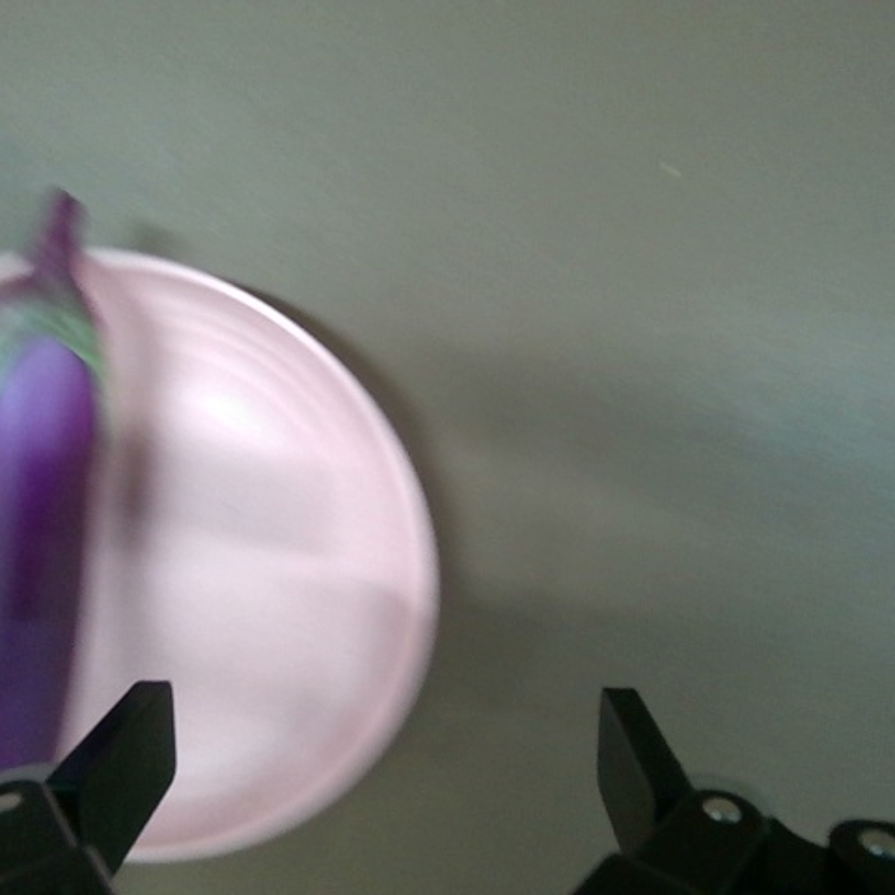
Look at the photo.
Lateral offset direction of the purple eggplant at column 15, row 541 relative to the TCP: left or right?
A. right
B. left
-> B
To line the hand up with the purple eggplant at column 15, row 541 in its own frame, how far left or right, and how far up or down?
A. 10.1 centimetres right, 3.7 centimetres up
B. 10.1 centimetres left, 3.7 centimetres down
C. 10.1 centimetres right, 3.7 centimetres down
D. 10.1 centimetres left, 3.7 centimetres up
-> D
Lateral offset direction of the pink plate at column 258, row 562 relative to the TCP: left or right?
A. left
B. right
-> A
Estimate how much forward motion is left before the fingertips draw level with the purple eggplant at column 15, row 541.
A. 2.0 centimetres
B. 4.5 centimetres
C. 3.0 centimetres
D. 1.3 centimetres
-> C
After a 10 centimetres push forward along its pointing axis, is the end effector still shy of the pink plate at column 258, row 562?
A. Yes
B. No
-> B
